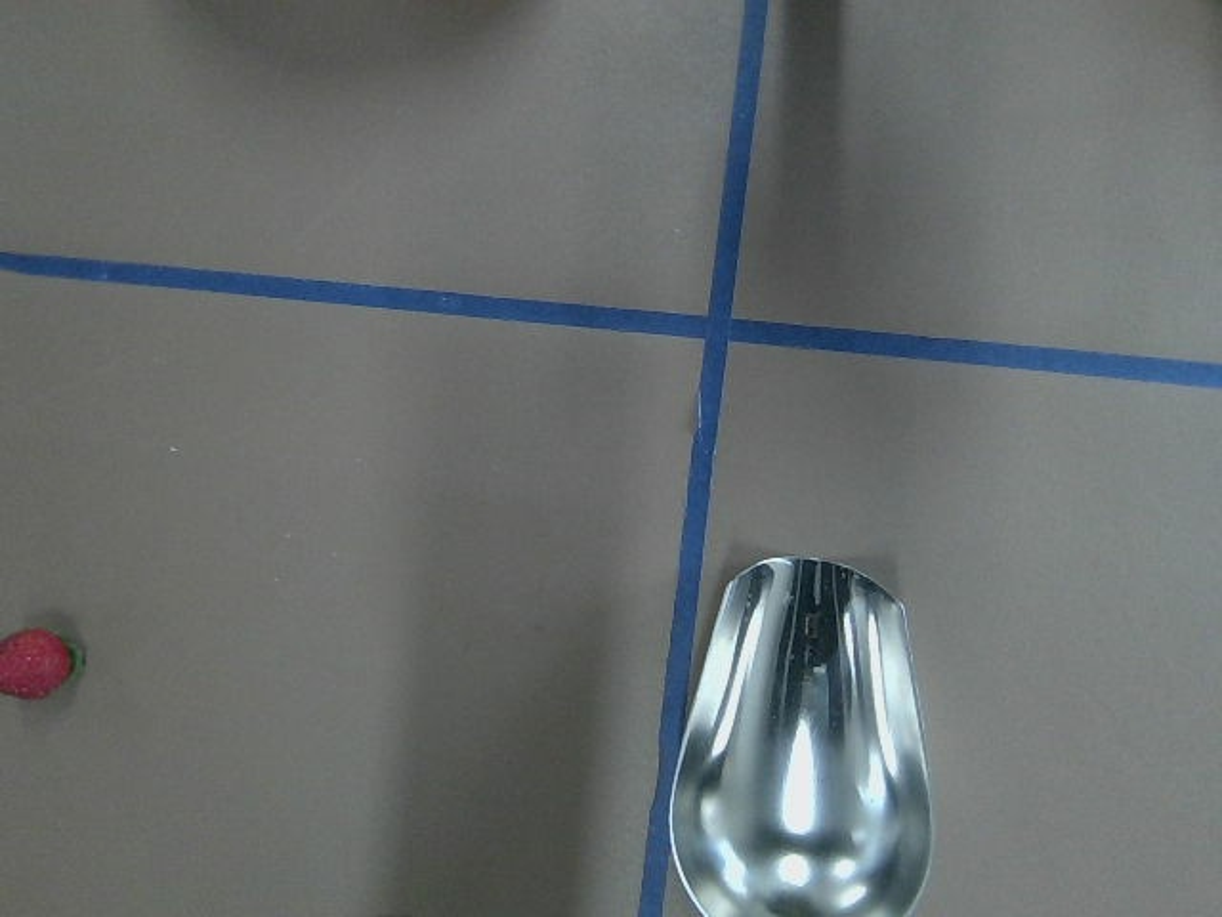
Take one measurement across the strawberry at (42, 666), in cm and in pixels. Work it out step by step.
Actual span ≈ 2.9 cm
Opposite edges: (42, 629), (42, 696)
Span in the image = 696 - 629 = 67 px
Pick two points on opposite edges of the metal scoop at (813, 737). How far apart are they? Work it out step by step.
Actual span ≈ 9.2 cm
Opposite edges: (684, 737), (921, 737)
Span in the image = 921 - 684 = 237 px
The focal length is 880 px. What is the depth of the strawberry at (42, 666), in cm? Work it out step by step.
Depth = focal length · actual span / span in the image = 880 · 2.9 / 67 = 38.1 cm
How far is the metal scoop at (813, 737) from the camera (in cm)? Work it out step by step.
Depth = focal length · actual span / span in the image = 880 · 9.2 / 237 = 34.2 cm
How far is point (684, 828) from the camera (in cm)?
34.5
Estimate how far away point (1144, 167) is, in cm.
36.8
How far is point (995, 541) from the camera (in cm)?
36.6
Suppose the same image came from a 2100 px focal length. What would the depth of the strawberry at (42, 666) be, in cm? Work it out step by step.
Depth = focal length · actual span / span in the image = 2100 · 2.9 / 67 = 90.9 cm
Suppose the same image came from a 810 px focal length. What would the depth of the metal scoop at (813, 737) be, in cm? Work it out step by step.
Depth = focal length · actual span / span in the image = 810 · 9.2 / 237 = 31.4 cm
